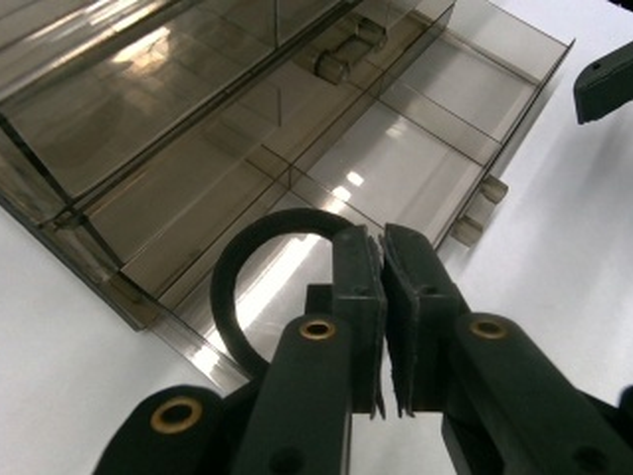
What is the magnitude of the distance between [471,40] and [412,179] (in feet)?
0.350

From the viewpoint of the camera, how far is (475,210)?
0.561 feet

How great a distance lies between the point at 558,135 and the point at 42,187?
227mm

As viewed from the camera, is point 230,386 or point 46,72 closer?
point 46,72

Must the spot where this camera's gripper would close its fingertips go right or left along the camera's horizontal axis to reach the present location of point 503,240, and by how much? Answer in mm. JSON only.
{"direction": "right", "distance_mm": 69}

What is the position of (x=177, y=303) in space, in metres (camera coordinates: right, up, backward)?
(-0.051, -0.024, -0.159)

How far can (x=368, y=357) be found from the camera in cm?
7.5

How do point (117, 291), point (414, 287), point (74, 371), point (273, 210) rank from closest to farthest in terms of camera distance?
1. point (414, 287)
2. point (117, 291)
3. point (74, 371)
4. point (273, 210)

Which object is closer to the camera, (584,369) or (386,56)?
(584,369)

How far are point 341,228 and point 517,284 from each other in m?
0.111

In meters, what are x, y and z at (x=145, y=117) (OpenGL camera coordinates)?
(-0.040, 0.028, -0.101)

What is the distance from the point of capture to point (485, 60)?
23.9 centimetres

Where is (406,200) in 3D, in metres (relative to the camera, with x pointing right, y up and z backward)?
(0.040, 0.016, -0.191)

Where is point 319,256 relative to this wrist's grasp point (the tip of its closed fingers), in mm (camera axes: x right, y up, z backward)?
(-12, 0, -62)

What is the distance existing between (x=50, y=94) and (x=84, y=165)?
1.8 cm

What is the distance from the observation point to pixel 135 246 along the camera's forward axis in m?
0.123

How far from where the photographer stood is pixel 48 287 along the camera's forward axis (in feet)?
0.529

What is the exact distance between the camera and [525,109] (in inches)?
8.28

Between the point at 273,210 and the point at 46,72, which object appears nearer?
the point at 46,72

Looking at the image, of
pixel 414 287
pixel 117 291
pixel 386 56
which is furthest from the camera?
pixel 386 56

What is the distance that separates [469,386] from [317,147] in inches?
5.71

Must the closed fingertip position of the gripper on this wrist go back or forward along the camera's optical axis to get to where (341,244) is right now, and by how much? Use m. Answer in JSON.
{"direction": "back", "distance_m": 0.022}

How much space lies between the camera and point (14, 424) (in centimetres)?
14.0

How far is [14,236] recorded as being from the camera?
0.170 meters

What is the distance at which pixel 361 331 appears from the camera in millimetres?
74

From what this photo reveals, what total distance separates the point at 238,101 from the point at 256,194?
4.7 centimetres

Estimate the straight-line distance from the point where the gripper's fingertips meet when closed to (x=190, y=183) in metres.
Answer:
0.059
